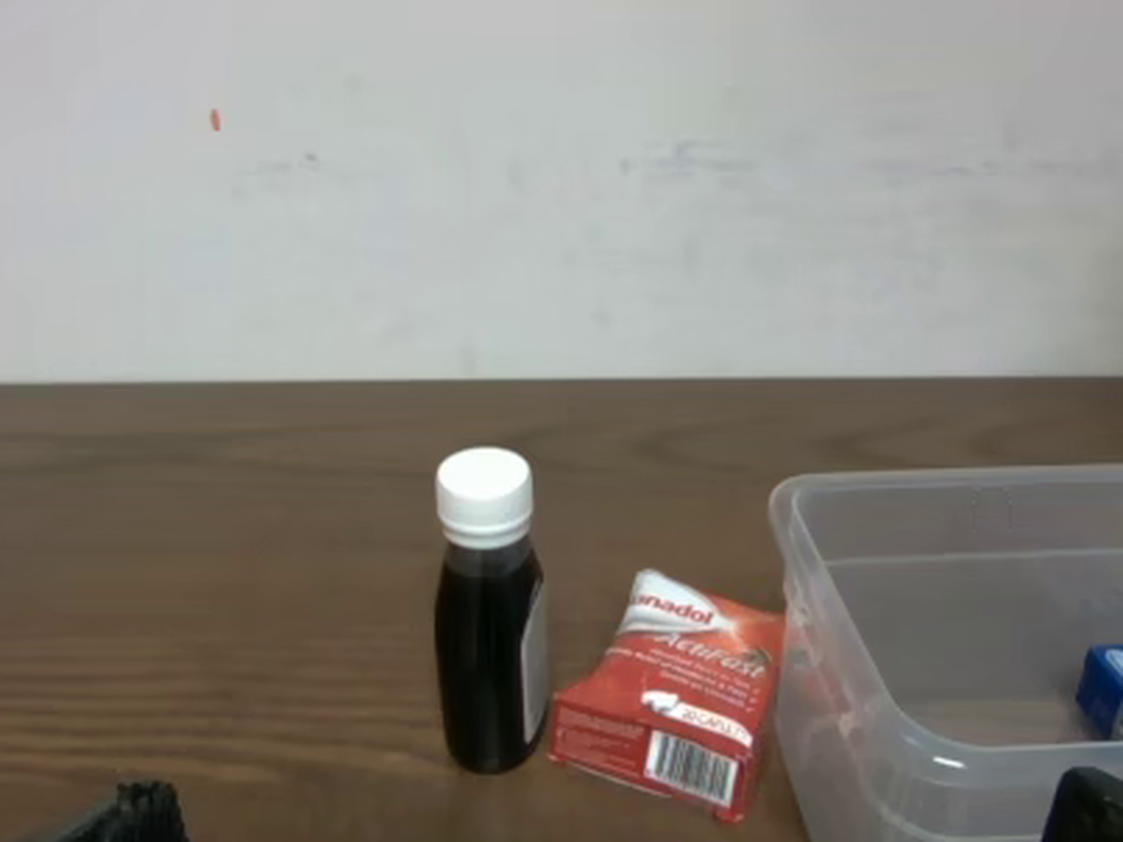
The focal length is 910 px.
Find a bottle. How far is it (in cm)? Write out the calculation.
Position in the image: (491, 581)
Endpoints: (436, 612), (545, 606)
Size in pixels = √((545 − 436)² + (612 − 606)²) = 109 px
Physical size ≈ 3.5 cm
Depth = focal length × physical size / size in pixels = 910 × 3.5 / 109 = 29.2 cm
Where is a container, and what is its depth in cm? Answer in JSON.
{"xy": [968, 572], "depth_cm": 31.8}
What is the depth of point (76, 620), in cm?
39.6
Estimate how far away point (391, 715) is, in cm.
34.7
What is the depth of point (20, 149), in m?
0.53
